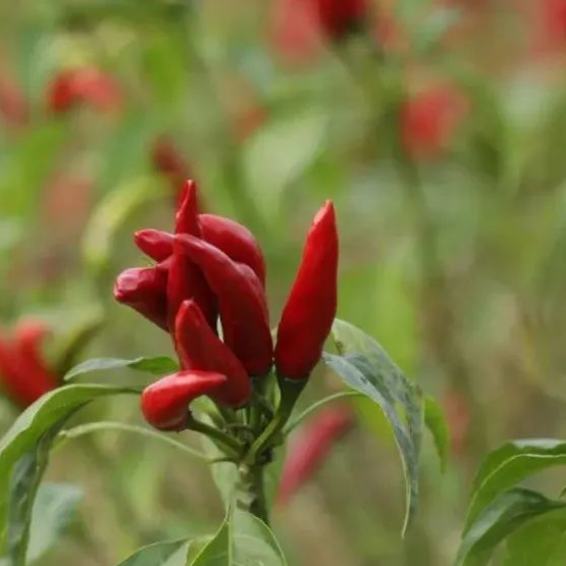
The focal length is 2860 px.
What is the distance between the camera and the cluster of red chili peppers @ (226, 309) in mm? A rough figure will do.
762
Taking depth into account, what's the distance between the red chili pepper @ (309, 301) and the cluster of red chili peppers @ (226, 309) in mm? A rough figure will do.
24
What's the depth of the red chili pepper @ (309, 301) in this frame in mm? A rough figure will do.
770
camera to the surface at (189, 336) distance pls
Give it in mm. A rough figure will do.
747
